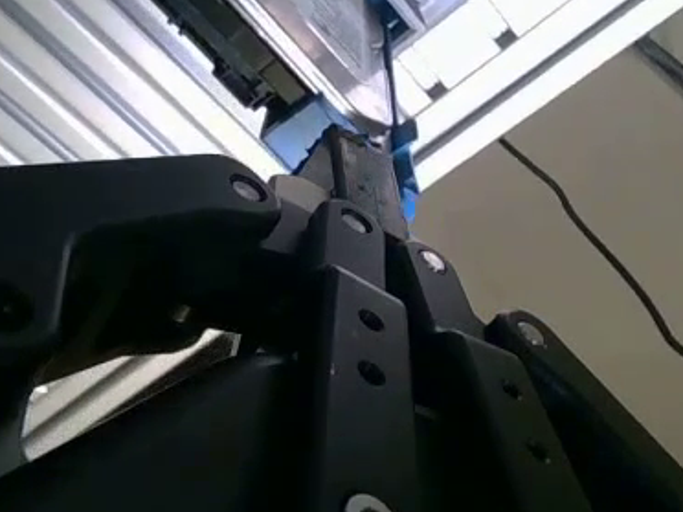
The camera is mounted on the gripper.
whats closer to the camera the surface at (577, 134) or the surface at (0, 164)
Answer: The surface at (0, 164)
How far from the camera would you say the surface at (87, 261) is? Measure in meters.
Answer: 0.089 m
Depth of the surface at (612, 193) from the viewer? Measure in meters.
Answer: 1.361 m
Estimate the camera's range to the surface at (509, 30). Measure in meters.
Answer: 0.332 m
